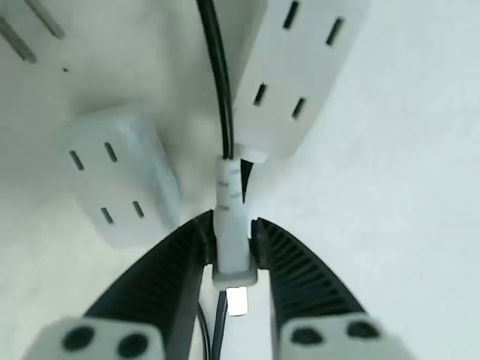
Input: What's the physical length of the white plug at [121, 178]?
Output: Approx. 4.9 cm.
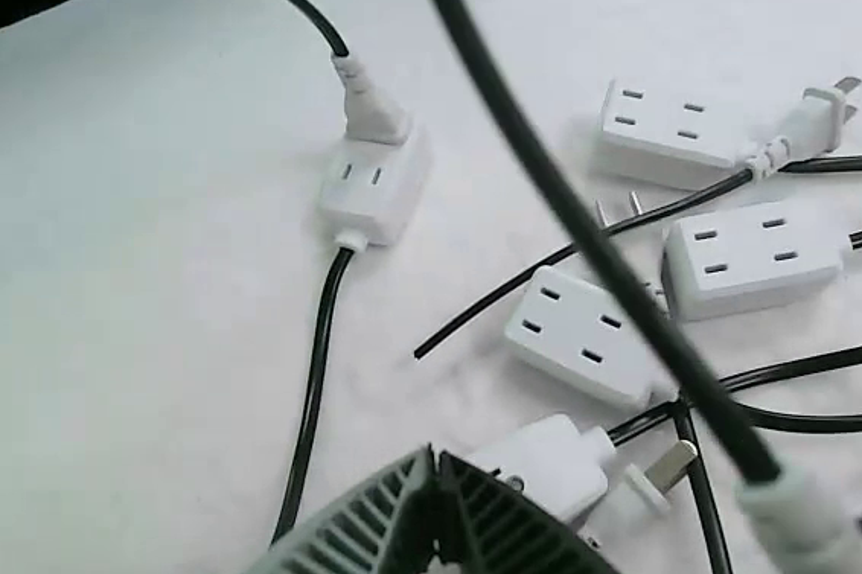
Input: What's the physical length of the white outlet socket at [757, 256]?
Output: Approx. 6.3 cm.
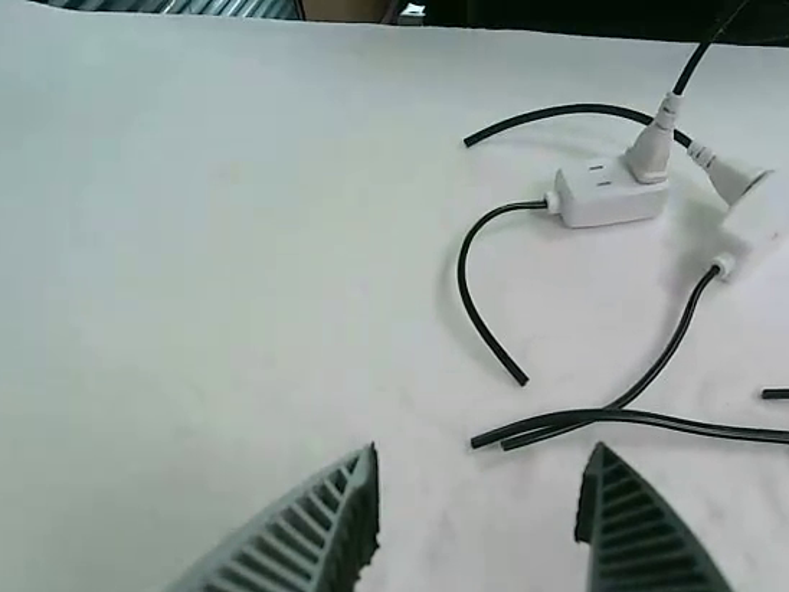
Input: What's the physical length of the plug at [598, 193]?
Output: Approx. 5.5 cm.
